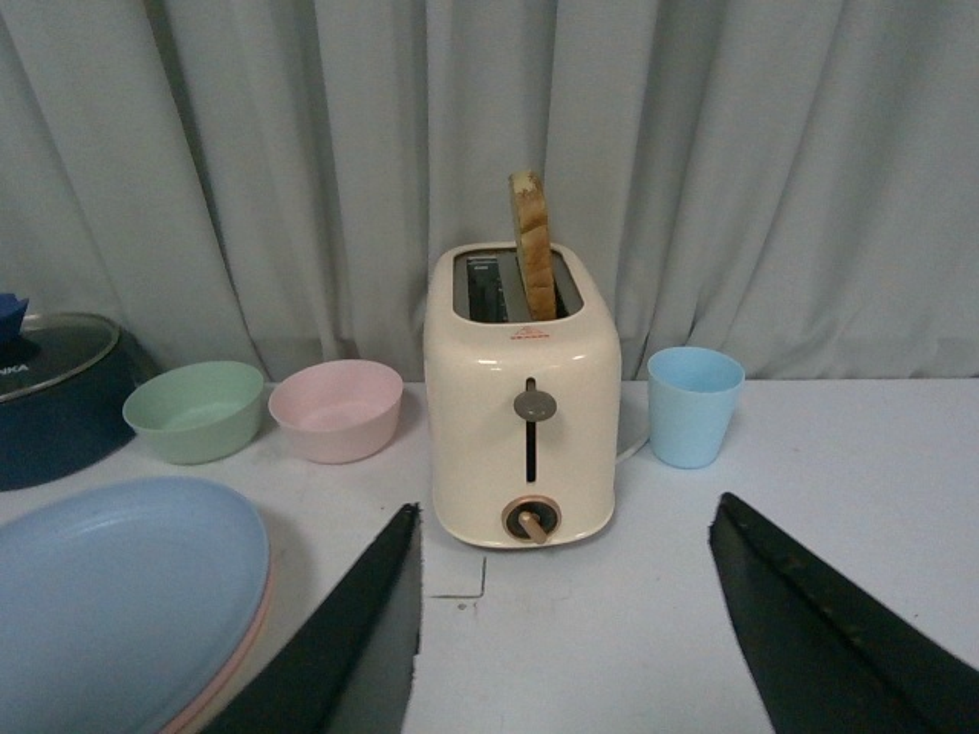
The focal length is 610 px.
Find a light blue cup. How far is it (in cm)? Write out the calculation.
Pixel: (698, 427)
Edges: (696, 347), (696, 467)
Size in the image = 467 - 347 = 120 px
Real size ~ 10.0 cm
Depth = focal length * real size / size in the image = 610 * 10.0 / 120 = 50.8 cm
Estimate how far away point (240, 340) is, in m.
0.604
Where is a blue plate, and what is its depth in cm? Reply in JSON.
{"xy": [133, 580], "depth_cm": 40.7}
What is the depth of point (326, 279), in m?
0.552
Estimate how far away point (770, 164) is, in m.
0.482
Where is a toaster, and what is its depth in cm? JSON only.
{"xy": [522, 390], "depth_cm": 35.6}
